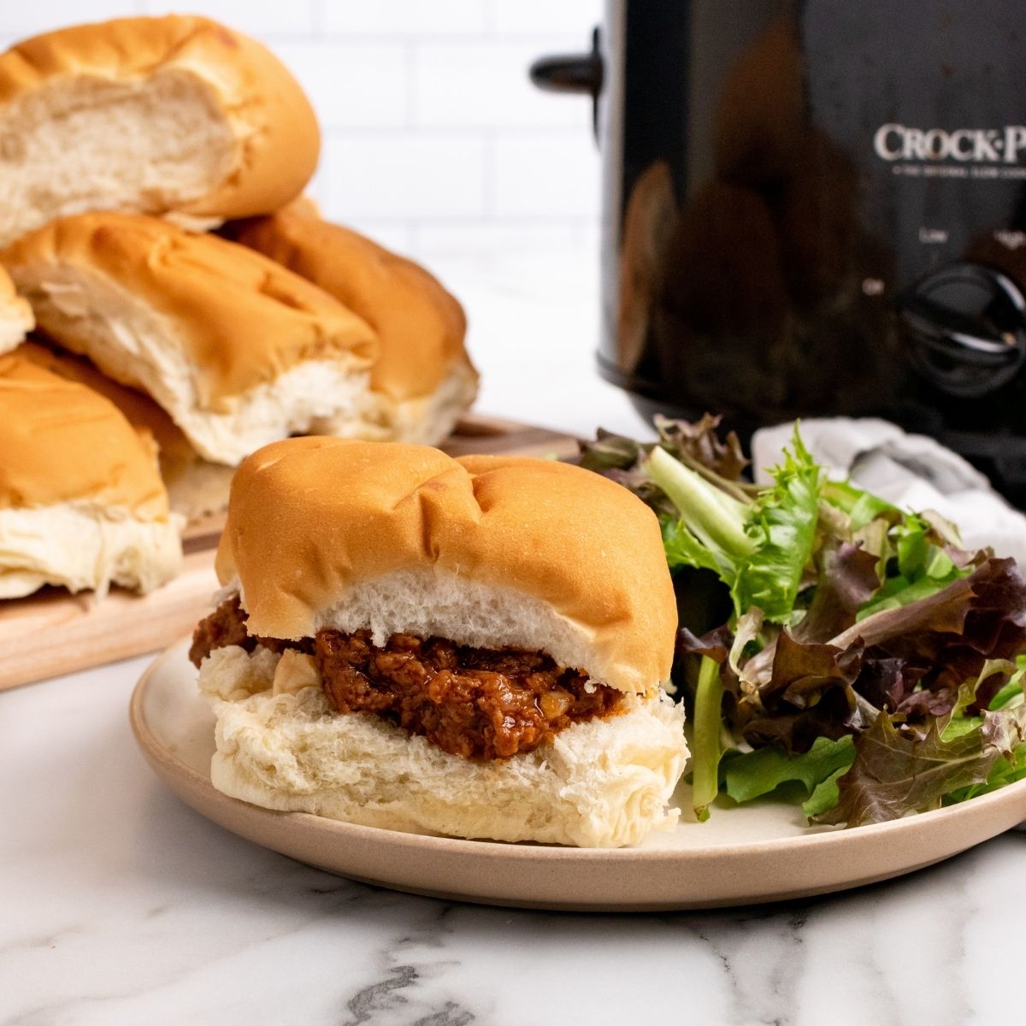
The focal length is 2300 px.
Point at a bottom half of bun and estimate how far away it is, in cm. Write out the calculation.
Position in the image: (429, 778)
Edge pixels: (215, 737), (671, 794)
Size in the image = √((671 - 215)² + (794 - 737)²) = 460 px
Physical size ≈ 8.6 cm
Depth = focal length · physical size / size in the image = 2300 · 8.6 / 460 = 43.0 cm
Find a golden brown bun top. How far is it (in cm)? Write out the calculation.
Position in the image: (453, 533)
Edge pixels: (229, 504), (669, 575)
Size in the image = √((669 - 229)² + (575 - 504)²) = 446 px
Physical size ≈ 8.5 cm
Depth = focal length · physical size / size in the image = 2300 · 8.5 / 446 = 43.8 cm
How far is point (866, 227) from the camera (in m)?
0.61
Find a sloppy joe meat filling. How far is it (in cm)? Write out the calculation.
Position in the image: (435, 686)
Edge pixels: (195, 633), (616, 710)
Size in the image = √((616 - 195)² + (710 - 633)²) = 428 px
Physical size ≈ 8.1 cm
Depth = focal length · physical size / size in the image = 2300 · 8.1 / 428 = 43.5 cm
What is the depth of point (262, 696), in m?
0.45
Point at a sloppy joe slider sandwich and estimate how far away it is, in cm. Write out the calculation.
Position in the image: (445, 646)
Edge pixels: (219, 576), (682, 716)
Size in the image = √((682 - 219)² + (716 - 576)²) = 484 px
Physical size ≈ 9.2 cm
Depth = focal length · physical size / size in the image = 2300 · 9.2 / 484 = 43.7 cm
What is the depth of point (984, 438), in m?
0.62
